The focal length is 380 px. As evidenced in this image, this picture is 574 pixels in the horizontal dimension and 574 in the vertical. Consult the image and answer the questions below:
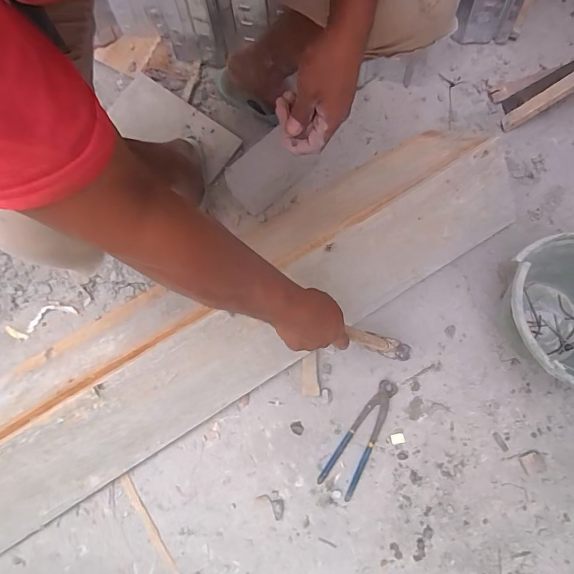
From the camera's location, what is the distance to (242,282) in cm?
39.4

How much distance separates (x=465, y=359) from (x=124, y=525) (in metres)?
0.689

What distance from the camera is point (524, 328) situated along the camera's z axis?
0.550 metres

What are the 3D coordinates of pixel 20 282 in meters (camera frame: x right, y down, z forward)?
(-0.535, -0.010, 0.838)

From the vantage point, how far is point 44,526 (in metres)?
0.719

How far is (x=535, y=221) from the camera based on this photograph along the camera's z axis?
2.444 feet

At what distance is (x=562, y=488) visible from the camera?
647 millimetres

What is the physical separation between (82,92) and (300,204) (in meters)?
0.575

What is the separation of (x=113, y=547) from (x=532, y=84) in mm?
1238

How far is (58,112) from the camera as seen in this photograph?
23.4cm

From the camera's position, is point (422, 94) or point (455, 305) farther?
point (422, 94)

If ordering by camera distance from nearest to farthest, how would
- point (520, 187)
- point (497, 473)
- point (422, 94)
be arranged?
point (497, 473) < point (520, 187) < point (422, 94)

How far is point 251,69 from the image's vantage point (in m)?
0.721

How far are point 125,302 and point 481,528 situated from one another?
2.579 ft

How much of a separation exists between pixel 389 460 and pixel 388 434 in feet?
0.149

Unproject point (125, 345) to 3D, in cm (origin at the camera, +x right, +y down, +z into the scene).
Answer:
(-26.8, 9.8, 68.2)

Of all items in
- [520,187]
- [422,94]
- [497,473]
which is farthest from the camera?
[422,94]

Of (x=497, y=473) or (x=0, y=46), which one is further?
(x=497, y=473)

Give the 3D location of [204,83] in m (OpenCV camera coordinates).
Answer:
(-0.185, -0.474, 0.911)

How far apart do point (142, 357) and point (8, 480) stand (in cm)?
29.3

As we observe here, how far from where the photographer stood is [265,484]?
708mm

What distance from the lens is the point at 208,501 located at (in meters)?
0.709

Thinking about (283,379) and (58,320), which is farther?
(58,320)
